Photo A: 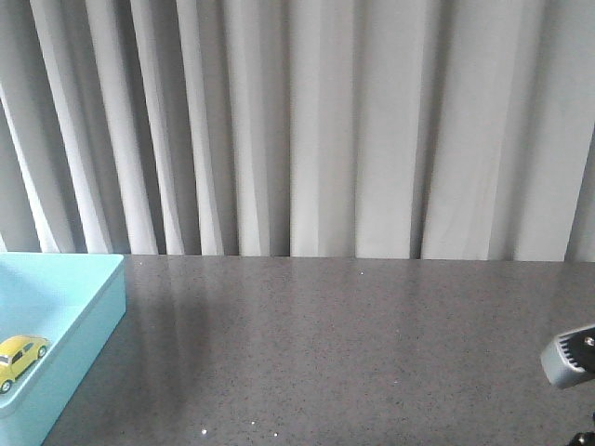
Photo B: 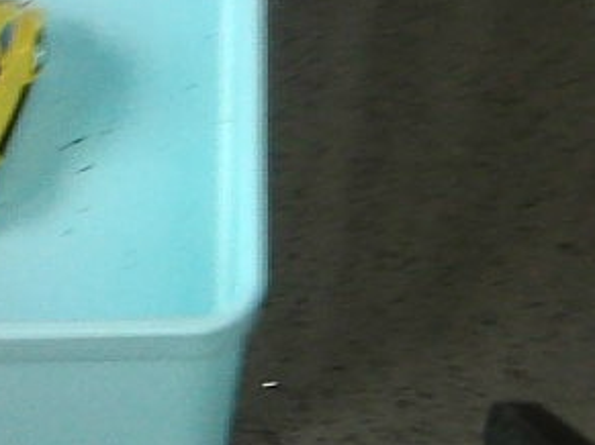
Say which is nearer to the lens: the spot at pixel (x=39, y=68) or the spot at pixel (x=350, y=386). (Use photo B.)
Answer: The spot at pixel (x=350, y=386)
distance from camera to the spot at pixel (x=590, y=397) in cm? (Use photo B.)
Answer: 32.5 cm
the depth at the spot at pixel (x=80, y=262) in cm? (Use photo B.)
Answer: 34.7 cm
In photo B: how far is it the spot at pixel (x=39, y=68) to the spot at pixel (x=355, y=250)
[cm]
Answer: 14.7 cm
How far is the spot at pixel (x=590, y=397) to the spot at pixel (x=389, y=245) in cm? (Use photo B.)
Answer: 8.3 cm
